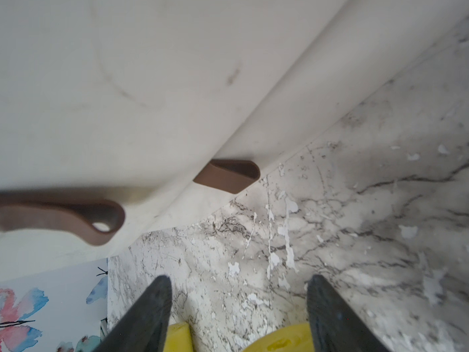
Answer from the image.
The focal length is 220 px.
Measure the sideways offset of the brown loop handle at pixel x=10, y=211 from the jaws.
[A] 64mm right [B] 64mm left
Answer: [B] 64mm left
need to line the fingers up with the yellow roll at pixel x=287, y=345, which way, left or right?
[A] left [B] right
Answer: [B] right
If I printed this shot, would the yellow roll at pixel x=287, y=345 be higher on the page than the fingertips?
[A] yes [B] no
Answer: [B] no
